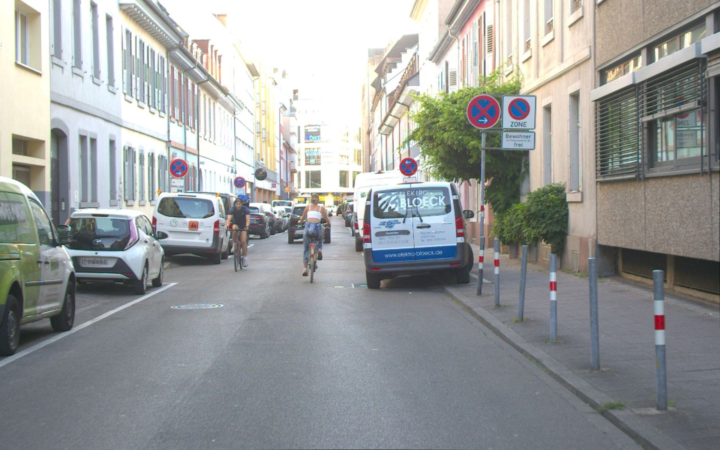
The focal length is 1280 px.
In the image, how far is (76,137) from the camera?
109ft

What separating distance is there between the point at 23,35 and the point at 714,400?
68.2 feet

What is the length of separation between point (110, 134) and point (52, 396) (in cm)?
2817

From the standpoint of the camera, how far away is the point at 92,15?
35203 millimetres

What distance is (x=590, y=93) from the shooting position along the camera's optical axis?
2495 centimetres

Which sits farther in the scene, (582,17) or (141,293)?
(582,17)

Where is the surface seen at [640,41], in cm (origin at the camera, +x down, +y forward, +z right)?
(-278, 2008, 442)

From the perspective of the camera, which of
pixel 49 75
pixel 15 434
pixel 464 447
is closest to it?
pixel 464 447

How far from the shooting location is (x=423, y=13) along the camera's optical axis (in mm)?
70520

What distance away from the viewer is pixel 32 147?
29.2m

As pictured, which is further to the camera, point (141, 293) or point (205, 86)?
point (205, 86)

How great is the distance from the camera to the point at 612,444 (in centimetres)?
801

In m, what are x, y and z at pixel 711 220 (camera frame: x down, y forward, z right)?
(0.00, 16.13, 4.44)

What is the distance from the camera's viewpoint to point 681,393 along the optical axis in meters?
9.56

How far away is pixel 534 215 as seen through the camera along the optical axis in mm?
26124

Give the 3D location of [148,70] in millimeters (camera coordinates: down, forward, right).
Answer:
(-5190, 44822, -7304)

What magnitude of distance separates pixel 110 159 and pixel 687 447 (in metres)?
31.2

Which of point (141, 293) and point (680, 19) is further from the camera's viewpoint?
point (141, 293)

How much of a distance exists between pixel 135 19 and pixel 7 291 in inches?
1220

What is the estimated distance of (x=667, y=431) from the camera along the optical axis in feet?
26.9

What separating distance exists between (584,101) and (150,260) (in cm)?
919

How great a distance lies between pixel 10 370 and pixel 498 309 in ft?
25.6

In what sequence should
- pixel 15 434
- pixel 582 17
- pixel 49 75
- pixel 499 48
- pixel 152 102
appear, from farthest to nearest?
1. pixel 152 102
2. pixel 499 48
3. pixel 49 75
4. pixel 582 17
5. pixel 15 434
